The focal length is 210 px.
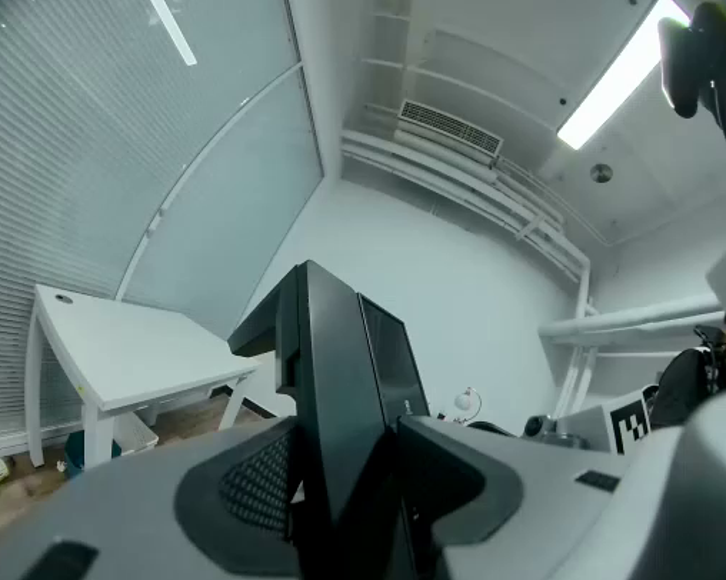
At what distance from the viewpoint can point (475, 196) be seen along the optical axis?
71.76 inches

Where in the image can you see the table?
[136,346]

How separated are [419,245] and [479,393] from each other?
148.7 centimetres

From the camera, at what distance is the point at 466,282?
6.496 feet

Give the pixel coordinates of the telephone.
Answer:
(345,380)

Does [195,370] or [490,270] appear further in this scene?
[490,270]

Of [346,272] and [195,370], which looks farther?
[346,272]

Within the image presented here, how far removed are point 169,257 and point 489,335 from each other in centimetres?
241.0

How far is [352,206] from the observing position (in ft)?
6.974

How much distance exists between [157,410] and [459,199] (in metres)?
3.048

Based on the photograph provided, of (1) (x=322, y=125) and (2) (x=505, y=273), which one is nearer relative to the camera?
(1) (x=322, y=125)

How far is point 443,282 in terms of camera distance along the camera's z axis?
6.412ft

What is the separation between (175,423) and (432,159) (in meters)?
2.869

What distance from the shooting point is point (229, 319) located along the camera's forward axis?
4.769 feet

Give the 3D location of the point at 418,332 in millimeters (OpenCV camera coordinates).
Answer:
(473, 354, 1790)

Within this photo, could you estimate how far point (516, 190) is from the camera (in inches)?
67.56

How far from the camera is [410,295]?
1.882m

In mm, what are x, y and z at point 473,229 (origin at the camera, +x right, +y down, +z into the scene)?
(1174, -663, 2168)

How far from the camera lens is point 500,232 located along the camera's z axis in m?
2.185
